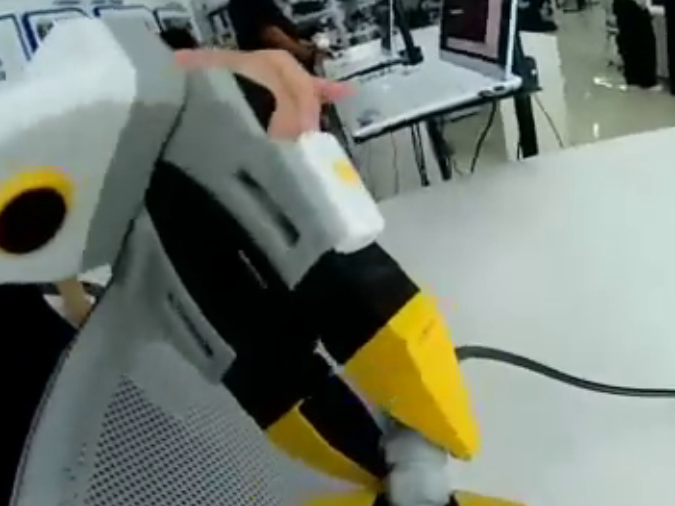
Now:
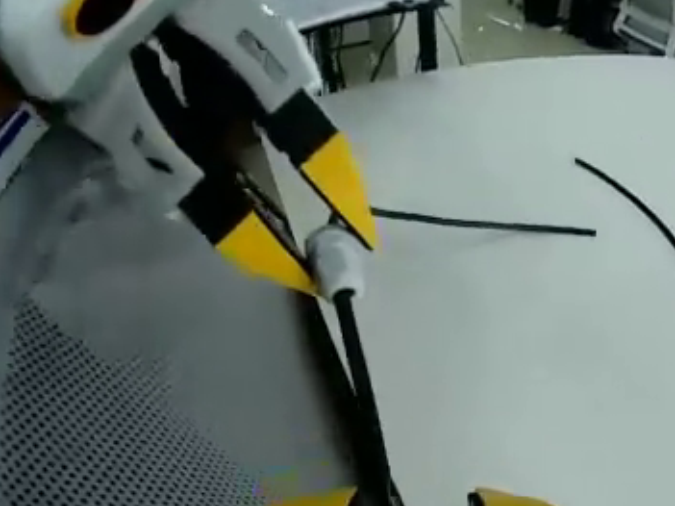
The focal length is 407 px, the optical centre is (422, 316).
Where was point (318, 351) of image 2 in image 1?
hidden
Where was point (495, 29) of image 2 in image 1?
[600, 94]
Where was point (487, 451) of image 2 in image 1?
out of view
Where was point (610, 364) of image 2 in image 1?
out of view
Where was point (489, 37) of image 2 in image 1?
[594, 104]
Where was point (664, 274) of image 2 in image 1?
out of view
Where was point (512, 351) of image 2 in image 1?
[596, 473]
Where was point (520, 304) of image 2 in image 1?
[610, 424]
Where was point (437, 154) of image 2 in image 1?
[538, 255]
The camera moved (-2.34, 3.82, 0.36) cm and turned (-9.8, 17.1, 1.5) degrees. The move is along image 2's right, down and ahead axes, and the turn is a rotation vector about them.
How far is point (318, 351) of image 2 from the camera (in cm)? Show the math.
Match in image 1: hidden, so can't triangulate
Estimated depth ≈ 30.9 cm
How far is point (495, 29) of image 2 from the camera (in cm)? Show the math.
Match in image 1: (600, 94)
Lens distortion: too large to triangulate
Estimated depth ≈ 277.8 cm
